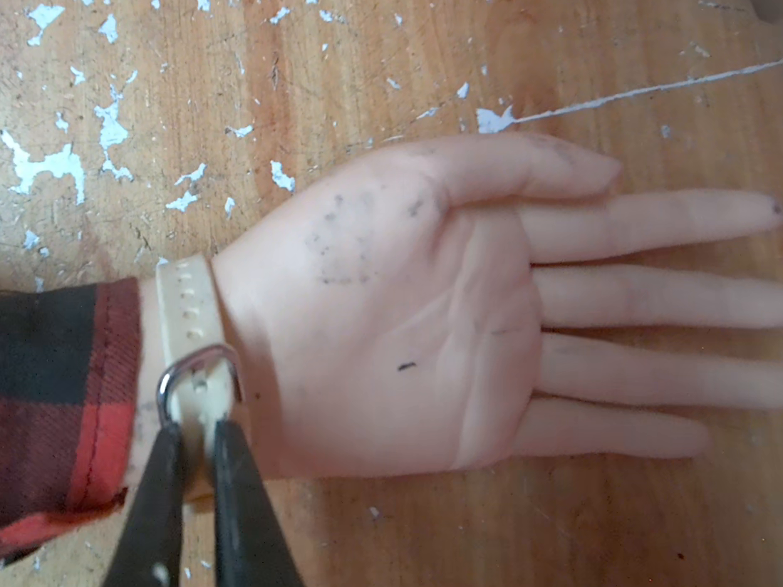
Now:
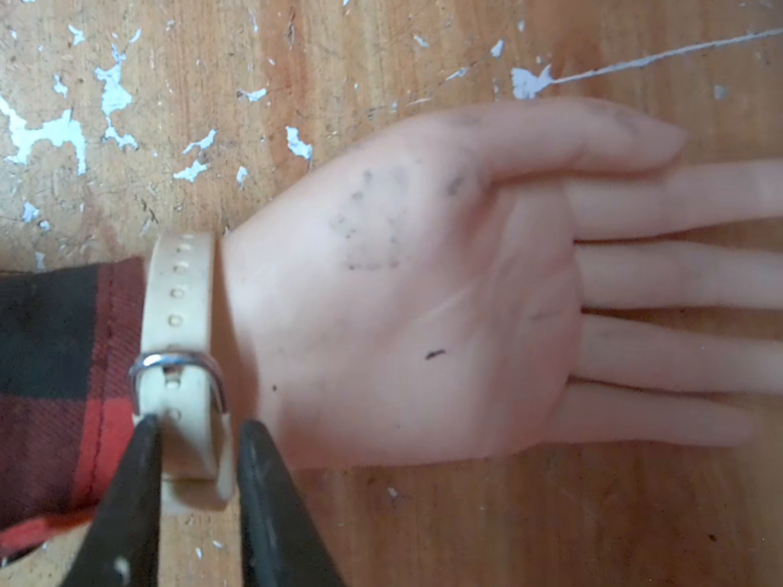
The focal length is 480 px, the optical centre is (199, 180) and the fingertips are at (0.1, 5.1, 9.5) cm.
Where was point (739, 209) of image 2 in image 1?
[675, 233]
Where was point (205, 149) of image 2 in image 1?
[195, 181]
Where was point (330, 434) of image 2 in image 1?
[310, 441]
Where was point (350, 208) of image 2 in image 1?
[324, 228]
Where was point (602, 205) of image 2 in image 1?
[553, 230]
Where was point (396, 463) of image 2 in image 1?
[373, 473]
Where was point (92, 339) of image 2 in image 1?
[90, 348]
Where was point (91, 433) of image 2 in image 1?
[87, 437]
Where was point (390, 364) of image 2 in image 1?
[365, 374]
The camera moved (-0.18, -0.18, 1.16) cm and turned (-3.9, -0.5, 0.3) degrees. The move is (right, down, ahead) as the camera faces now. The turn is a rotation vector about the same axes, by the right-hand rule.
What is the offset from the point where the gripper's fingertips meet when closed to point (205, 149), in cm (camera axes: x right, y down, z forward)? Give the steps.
Same point in image 1: (195, 181)
Lens distortion: small
Without the rotation = (195, 181) rotated by (3.9, 0.5, -0.3) degrees = (199, 148)
Parallax in x = 199 - 205 = -6 px, too small to triangulate
Estimated depth ≈ 15.5 cm
Right of the camera = (x - centre x) · depth / focal length = (205 - 199) · 15.5 / 480 = 0.2 cm
Down from the camera = (y - centre y) · depth / focal length = (149 - 180) · 15.5 / 480 = -1.0 cm
From the fingertips = (right, down, depth) - fingertips = (0.2, -1.0, 15.5) - (0.1, 5.1, 9.5) = (0.1, -6.1, 6.0) cm
Between the fingers? no
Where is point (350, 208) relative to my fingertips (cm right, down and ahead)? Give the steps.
Same point in image 1: (324, 228)
Lens distortion: small
Without the rotation = (324, 228) rotated by (3.9, 0.5, -0.3) degrees = (328, 195)
Parallax in x = 328 - 350 = -22 px
Pixels from centre = 328 - 199 = 129 px
Depth = (focal length · move right - pixels from centre · move ahead) / parallax = (480 · (-0.18) - 129 · 1.16) / (-22) = (-86.4 - 149.64) / (-22) = -236.04 / (-22) = 10.7 cm
Right of the camera = (x - centre x) · depth / focal length = (350 - 199) · 10.7 / 480 = 3.4 cm
Down from the camera = (y - centre y) · depth / focal length = (208 - 180) · 10.7 / 480 = 0.6 cm
From the fingertips = (right, down, depth) - fingertips = (3.4, 0.6, 10.7) - (0.1, 5.1, 9.5) = (3.3, -4.5, 1.2) cm
Between the fingers? no
